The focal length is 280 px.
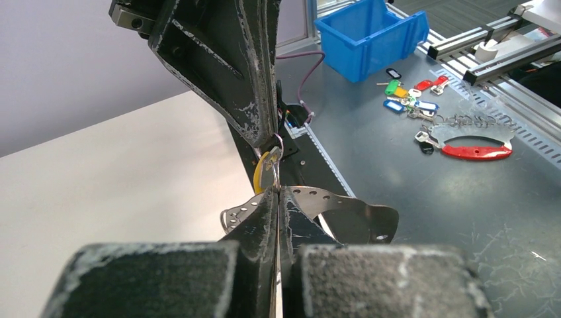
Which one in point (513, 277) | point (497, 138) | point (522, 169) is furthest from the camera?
point (497, 138)

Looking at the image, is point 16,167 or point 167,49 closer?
point 167,49

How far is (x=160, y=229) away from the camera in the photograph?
528 mm

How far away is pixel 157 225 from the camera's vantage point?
1.752 ft

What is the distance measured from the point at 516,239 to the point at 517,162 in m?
0.154

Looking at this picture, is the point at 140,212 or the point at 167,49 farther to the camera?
the point at 140,212

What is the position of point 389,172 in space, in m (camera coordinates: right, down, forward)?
(0.200, 0.023, 0.526)

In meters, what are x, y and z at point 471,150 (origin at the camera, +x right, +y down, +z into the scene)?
(0.351, -0.019, 0.523)

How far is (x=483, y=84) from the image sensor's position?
0.630 metres

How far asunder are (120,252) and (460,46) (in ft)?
2.857

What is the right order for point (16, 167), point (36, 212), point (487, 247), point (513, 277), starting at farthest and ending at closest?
1. point (16, 167)
2. point (36, 212)
3. point (487, 247)
4. point (513, 277)

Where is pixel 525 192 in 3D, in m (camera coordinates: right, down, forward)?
(0.402, 0.053, 0.465)

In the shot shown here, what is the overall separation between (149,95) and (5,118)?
34.1 centimetres

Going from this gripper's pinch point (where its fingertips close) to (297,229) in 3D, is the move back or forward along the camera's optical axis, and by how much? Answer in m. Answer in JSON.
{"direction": "back", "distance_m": 0.060}

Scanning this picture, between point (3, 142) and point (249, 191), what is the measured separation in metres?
0.716

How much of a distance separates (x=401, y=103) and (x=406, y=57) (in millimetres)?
179

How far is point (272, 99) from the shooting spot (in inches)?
6.06

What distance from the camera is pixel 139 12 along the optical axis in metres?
0.150

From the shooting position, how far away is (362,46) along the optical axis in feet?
2.011

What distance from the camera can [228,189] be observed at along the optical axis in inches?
22.11

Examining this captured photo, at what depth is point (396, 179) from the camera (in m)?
0.515

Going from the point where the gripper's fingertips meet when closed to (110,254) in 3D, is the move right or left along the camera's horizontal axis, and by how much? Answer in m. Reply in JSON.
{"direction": "left", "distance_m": 0.019}

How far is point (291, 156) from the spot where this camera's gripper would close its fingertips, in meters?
0.433

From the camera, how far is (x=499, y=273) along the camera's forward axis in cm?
39.9

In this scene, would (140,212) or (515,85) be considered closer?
(140,212)

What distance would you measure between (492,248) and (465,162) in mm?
161

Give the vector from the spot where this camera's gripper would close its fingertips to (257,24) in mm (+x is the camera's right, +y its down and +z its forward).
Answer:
(-11, -86, -7)
